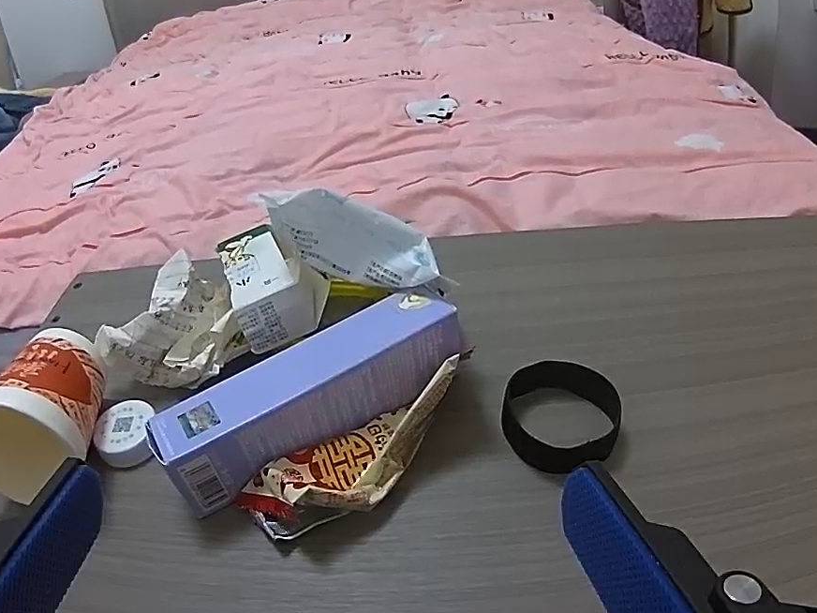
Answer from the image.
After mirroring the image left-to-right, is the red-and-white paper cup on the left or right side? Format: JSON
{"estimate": "right"}
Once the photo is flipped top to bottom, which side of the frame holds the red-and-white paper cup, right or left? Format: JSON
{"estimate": "left"}
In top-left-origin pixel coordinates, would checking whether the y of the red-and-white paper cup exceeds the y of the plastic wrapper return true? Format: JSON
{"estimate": "yes"}
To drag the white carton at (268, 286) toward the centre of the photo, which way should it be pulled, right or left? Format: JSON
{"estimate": "right"}
